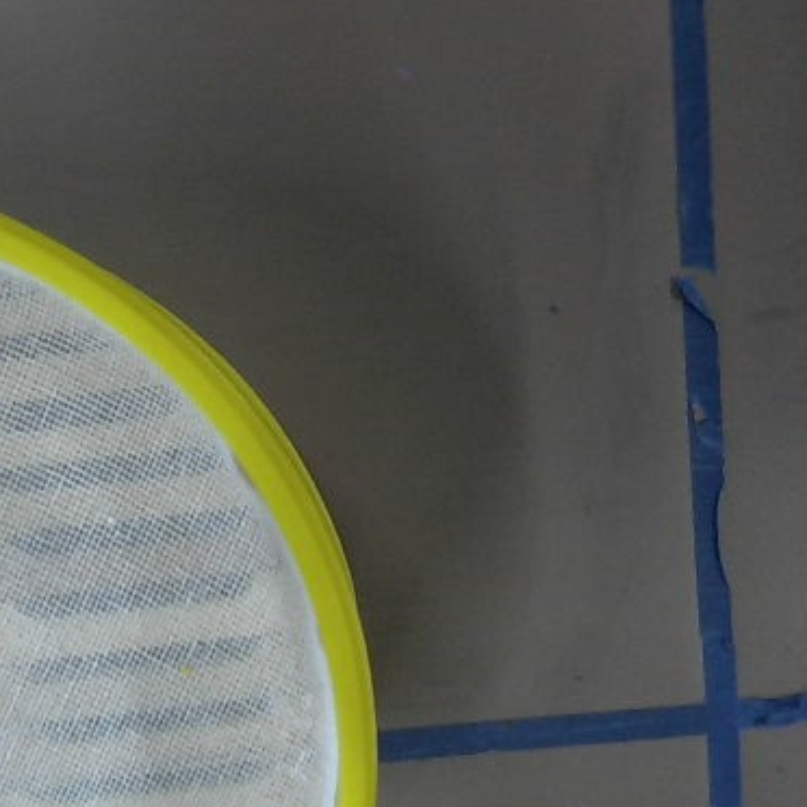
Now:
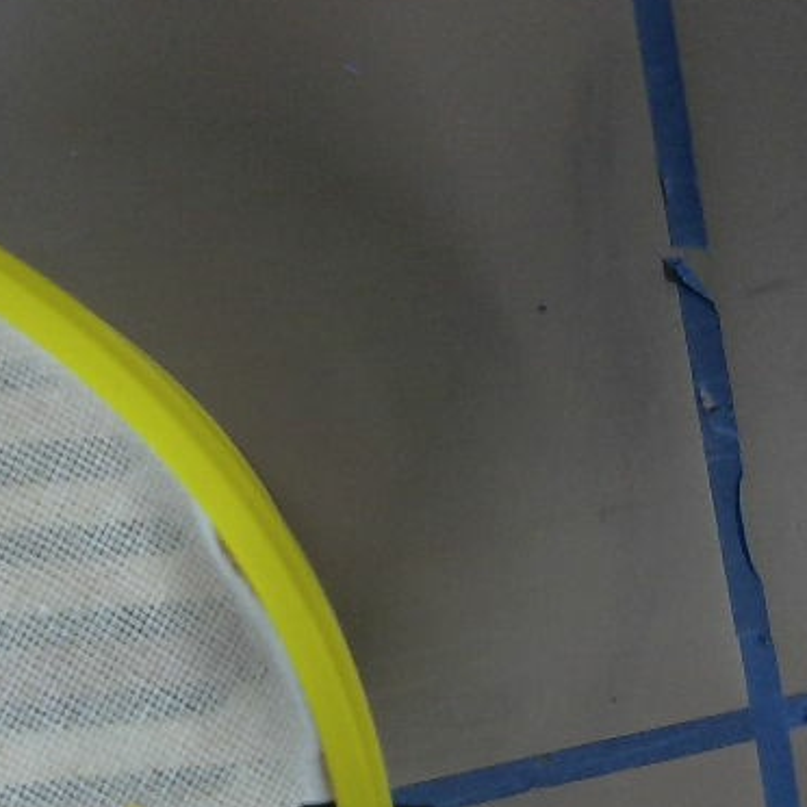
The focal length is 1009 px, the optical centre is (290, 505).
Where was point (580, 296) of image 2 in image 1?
[590, 302]
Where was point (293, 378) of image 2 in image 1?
[318, 347]
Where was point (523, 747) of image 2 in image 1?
[488, 710]
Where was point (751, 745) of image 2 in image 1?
[702, 739]
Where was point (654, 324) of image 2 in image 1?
[656, 336]
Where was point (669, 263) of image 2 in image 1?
[676, 282]
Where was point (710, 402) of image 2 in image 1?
[700, 415]
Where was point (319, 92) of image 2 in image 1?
[373, 91]
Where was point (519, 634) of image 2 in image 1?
[497, 606]
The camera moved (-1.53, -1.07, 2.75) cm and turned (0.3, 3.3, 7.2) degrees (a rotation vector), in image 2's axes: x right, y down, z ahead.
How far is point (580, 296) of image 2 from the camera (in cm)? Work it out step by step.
In image 1: (590, 302)
Lens distortion: small
With the camera's turn undone = (590, 302) rotated by (-0.3, -3.3, -7.2) degrees = (501, 279)
Disparity in x = 501 - 580 = -79 px
Pixels from centre = 501 - 290 = 211 px
Depth = (focal length * move right - pixels from centre * move ahead) / disparity = (1009 * (-1.53) - 211 * 2.75) / (-79) = (-1543.77 - 580.25) / (-79) = -2124.02 / (-79) = 26.9 cm
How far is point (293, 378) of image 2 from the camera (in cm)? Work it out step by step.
In image 1: (318, 347)
Lens distortion: small
With the camera's turn undone = (318, 347) rotated by (-0.3, -3.3, -7.2) degrees = (240, 354)
Disparity in x = 240 - 293 = -53 px
Pixels from centre = 240 - 290 = -50 px
Depth = (focal length * move right - pixels from centre * move ahead) / disparity = (1009 * (-1.53) - (-50) * 2.75) / (-53) = (-1543.77 - (-137.5)) / (-53) = -1406.27 / (-53) = 26.5 cm
